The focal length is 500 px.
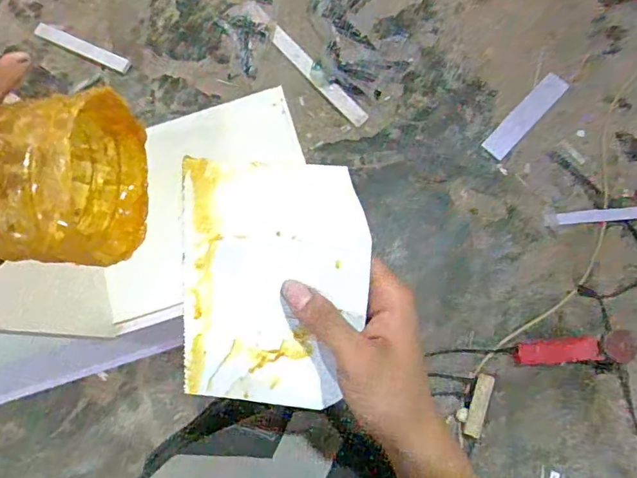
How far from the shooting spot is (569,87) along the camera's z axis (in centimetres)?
156.3

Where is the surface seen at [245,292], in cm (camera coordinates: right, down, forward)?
(-4.6, 3.3, 31.0)

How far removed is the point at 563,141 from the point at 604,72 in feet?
0.800

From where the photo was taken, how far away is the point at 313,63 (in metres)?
1.629

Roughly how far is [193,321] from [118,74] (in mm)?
1509

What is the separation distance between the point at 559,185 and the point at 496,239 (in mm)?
293

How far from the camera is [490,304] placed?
4.412 feet

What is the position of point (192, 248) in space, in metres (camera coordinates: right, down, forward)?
(-0.079, 0.006, 0.310)

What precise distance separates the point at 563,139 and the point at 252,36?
41.74 inches

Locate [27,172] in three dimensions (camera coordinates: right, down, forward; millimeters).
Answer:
(-124, -28, 211)

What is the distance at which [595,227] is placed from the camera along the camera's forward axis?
1.462 metres

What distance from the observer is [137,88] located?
5.178 feet

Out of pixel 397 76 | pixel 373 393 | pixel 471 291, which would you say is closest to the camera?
pixel 373 393

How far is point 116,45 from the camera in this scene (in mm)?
1631

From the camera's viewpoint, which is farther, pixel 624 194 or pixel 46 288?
pixel 624 194

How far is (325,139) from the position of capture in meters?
1.543

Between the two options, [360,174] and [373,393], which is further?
[360,174]

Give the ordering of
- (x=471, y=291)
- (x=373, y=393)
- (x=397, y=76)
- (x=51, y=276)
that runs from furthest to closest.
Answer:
(x=397, y=76) > (x=471, y=291) > (x=51, y=276) > (x=373, y=393)

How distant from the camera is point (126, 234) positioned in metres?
0.280

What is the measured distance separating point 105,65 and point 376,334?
5.358 feet

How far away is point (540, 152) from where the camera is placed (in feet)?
5.247

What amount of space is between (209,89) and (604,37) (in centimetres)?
126.0
